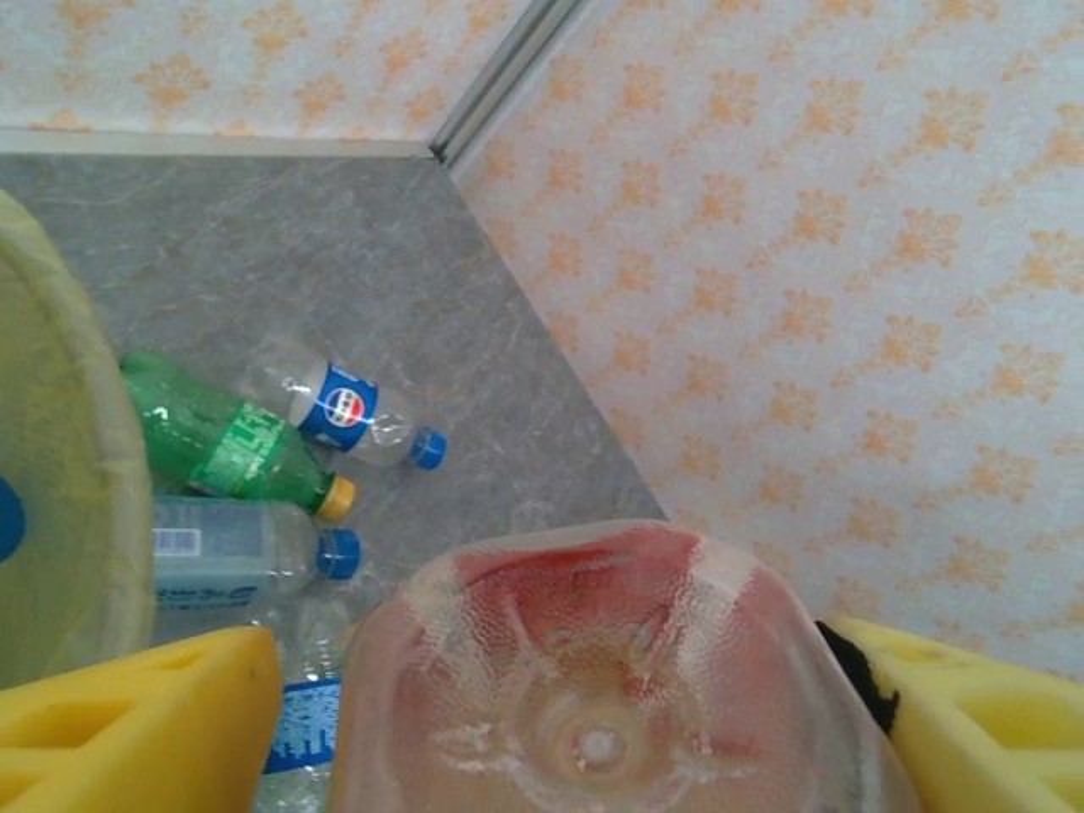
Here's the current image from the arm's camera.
Operator: If the photo were flipped vertically, which side would the blue-capped bottle at pixel [363, 419] be on, right or left?
Robot: Left
Operator: Would a left-to-right scan of this photo reach the blue cap at pixel [341, 546] before the barcode label at pixel [171, 541]?
Robot: No
Operator: If the frame were rotated by one half-turn, where would the blue-capped bottle at pixel [363, 419] sit relative to the barcode label at pixel [171, 541], left or right?
Robot: Left
Operator: If you cut the photo in half but wanted to keep the yellow cap at pixel [341, 495], which half would you keep, left or right?
Robot: Left
Operator: On a crowded shelf, which would be harder to squeeze into a gap, the blue-capped bottle at pixel [363, 419] or the blue cap at pixel [341, 546]?
Robot: The blue-capped bottle
